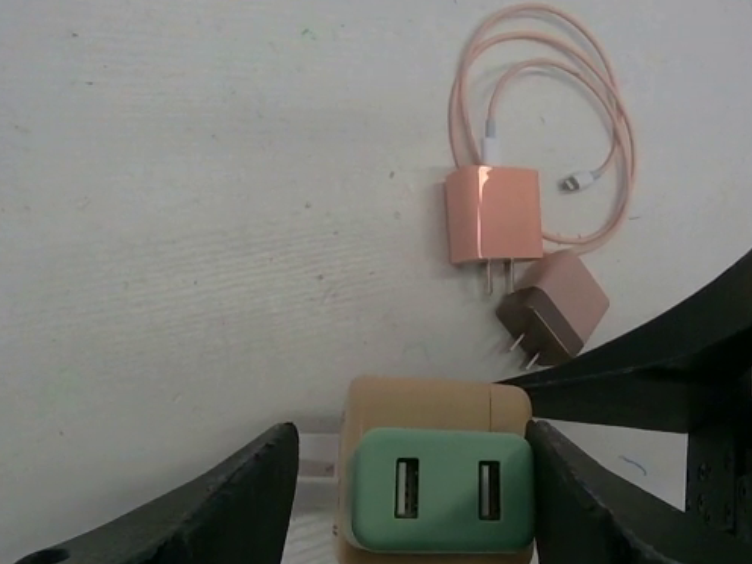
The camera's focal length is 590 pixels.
Relative to the plug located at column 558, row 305, is the gripper on the right or the left in this photo?
Left
Quick check: is the hand left or right of the tan cube adapter in the frame?
Right
hey, quick one: if someone slid the plug over to the tan cube adapter, would it be getting closer to the camera or farther from it?
Closer
For moving the tan cube adapter to the plug, state the direction in the image: up or down.
Up
